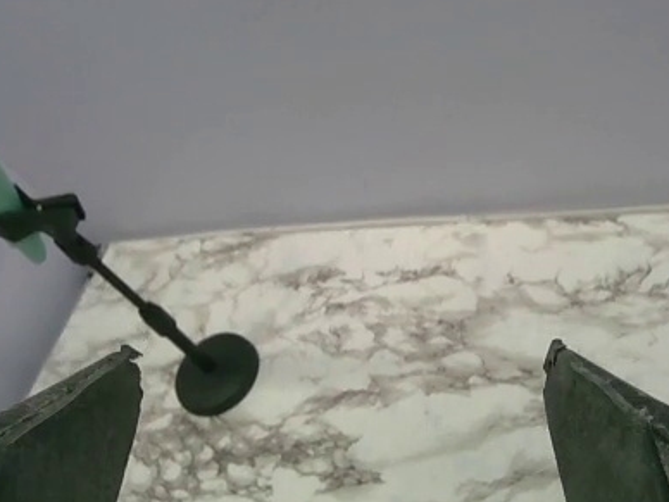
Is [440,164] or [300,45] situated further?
[440,164]

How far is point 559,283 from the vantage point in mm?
713

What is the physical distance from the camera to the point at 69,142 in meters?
0.925

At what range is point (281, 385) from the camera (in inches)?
30.58

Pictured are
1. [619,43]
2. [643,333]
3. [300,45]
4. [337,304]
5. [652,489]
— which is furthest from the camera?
[337,304]

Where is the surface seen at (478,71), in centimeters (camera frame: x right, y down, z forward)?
(14.0, -17.4, 65.8)

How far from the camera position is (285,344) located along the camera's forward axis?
81.5 cm

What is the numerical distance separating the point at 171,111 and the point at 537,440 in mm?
554

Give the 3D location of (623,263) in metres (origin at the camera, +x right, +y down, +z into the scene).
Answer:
(0.304, 0.013, 0.696)

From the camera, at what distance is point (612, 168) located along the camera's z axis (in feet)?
2.320

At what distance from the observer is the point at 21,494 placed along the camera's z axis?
0.325 ft

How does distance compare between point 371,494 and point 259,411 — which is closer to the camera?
point 371,494

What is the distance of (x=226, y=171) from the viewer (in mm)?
888

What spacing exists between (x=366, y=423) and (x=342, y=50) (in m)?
0.382

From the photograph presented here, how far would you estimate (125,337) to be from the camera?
36.89 inches

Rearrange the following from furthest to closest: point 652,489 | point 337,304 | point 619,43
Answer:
point 337,304 → point 619,43 → point 652,489

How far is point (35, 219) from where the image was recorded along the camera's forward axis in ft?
1.964

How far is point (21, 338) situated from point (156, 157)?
348 millimetres

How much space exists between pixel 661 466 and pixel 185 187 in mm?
895

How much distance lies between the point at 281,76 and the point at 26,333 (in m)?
0.569

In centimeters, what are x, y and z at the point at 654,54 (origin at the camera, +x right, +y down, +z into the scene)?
(28.4, -17.5, 59.1)

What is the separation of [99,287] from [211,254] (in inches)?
7.57
